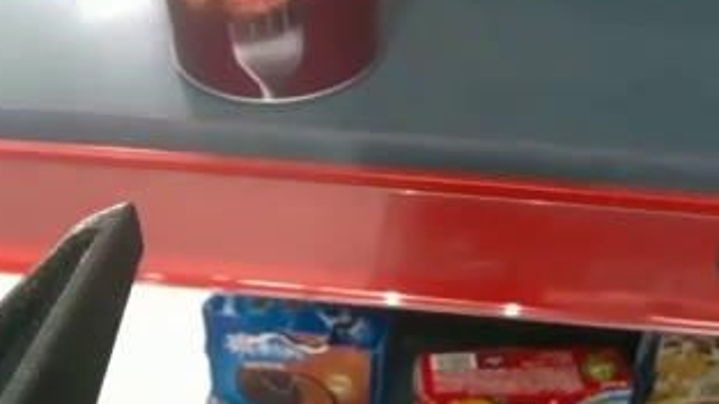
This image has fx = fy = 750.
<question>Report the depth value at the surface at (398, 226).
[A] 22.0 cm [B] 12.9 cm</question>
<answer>A</answer>
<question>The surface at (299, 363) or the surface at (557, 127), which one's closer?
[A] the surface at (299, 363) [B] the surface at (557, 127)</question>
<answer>B</answer>
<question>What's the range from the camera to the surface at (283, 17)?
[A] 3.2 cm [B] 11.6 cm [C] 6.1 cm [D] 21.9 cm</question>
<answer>D</answer>
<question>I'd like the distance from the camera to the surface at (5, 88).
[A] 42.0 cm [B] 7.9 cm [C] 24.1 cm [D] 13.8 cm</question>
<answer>C</answer>
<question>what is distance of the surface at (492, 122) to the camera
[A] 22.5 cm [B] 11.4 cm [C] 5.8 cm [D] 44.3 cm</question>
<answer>A</answer>
